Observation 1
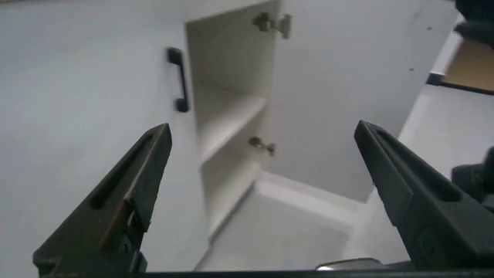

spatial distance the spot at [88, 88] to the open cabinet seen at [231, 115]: 50.9 cm
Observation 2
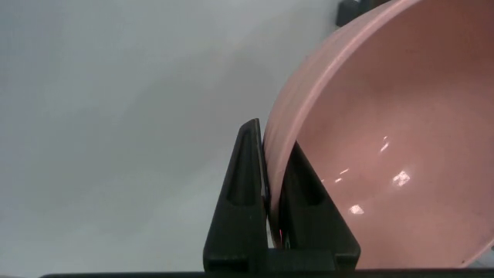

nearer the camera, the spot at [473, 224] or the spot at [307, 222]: the spot at [307, 222]
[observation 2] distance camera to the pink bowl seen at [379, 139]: 15.4 cm
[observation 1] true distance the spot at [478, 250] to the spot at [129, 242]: 9.8 cm
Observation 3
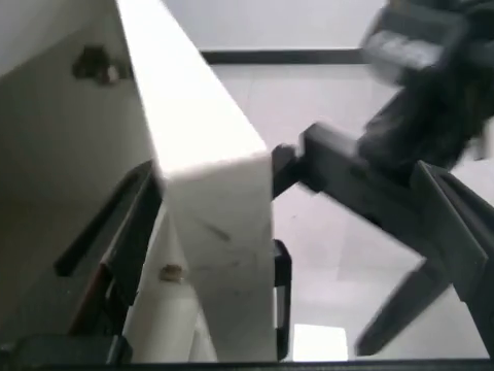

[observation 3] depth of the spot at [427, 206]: 10.9 cm
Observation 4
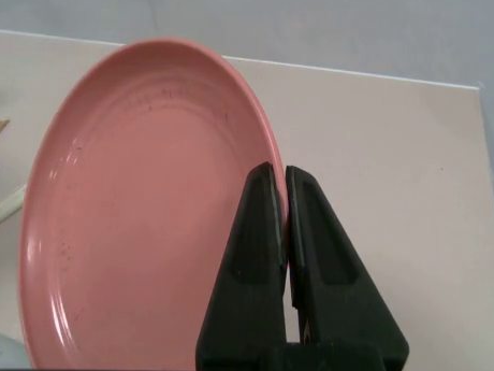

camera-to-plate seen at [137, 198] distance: 17.9 cm
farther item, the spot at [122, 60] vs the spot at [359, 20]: the spot at [359, 20]
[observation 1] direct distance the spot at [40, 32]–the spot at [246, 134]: 70.8 cm
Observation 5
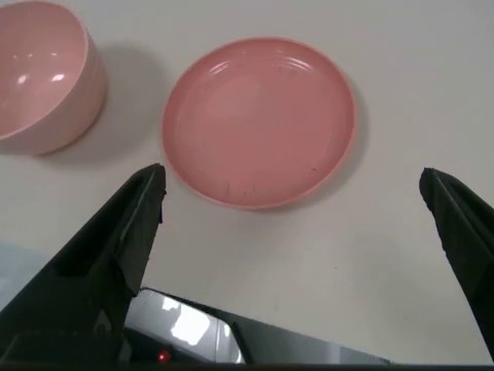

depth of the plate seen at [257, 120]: 32.4 cm
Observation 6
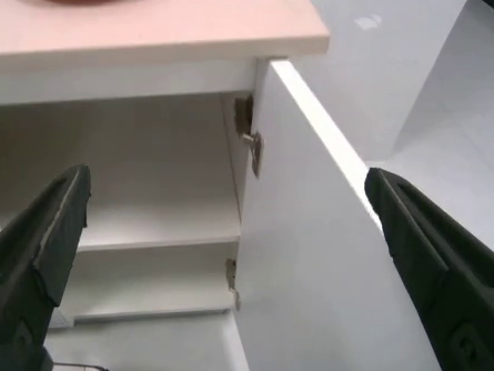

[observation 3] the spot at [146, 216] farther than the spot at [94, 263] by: 2.7 cm
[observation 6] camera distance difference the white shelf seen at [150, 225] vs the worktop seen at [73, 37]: 30.3 cm
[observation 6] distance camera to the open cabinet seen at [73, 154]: 69.3 cm
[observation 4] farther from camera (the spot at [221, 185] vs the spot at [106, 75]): the spot at [106, 75]
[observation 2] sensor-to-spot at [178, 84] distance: 17.6 cm
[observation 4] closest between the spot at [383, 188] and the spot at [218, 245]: the spot at [218, 245]
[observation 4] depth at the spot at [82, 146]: 20.1 cm
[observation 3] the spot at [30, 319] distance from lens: 6.6 cm
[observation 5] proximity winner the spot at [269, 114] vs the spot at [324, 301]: the spot at [324, 301]
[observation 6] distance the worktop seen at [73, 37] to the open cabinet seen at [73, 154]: 43.9 cm
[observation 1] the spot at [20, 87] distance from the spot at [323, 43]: 62.2 cm
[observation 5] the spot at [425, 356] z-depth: 23.3 cm
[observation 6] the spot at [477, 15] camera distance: 181.0 cm
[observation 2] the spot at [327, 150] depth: 14.7 cm
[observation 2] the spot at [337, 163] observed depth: 15.2 cm
